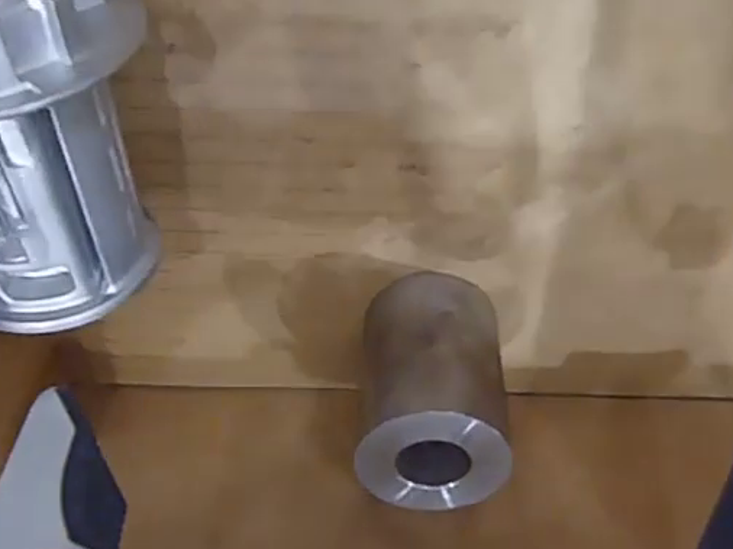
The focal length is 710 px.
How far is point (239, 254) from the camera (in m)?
0.221
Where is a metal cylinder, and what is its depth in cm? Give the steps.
Location: (441, 332)
Endpoints: (433, 273), (433, 509)
Apparent size = 509 - 273 = 236 px
True size ~ 7.4 cm
Depth = focal length * true size / apparent size = 710 * 7.4 / 236 = 22.3 cm
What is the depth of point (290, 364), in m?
0.256
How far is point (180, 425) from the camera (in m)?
0.251
